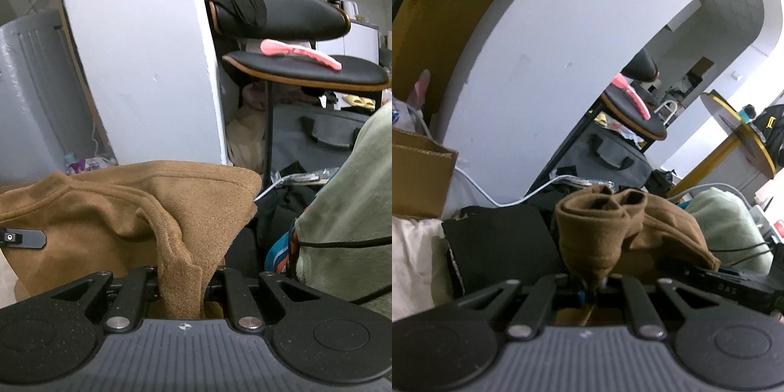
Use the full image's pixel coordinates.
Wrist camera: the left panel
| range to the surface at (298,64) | 420 mm |
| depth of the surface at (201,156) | 468 mm |
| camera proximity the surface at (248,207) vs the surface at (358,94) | the surface at (248,207) |
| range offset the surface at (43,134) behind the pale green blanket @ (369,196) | 501 mm |
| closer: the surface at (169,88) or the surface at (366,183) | the surface at (366,183) |
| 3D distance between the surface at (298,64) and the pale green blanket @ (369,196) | 454 mm |
